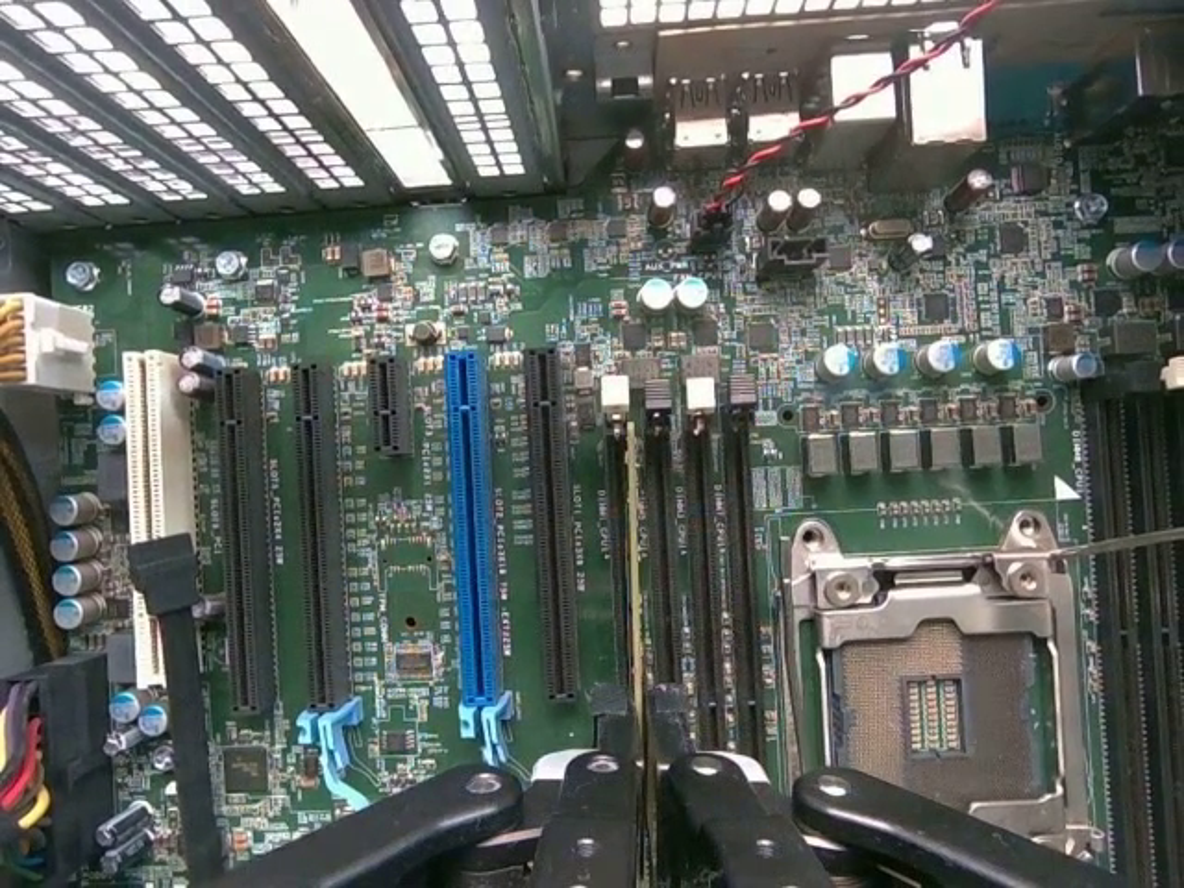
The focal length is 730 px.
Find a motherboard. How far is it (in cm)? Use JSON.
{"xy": [500, 461], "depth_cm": 19.3}
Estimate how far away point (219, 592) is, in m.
0.196
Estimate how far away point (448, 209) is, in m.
0.196
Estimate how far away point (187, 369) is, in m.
0.188
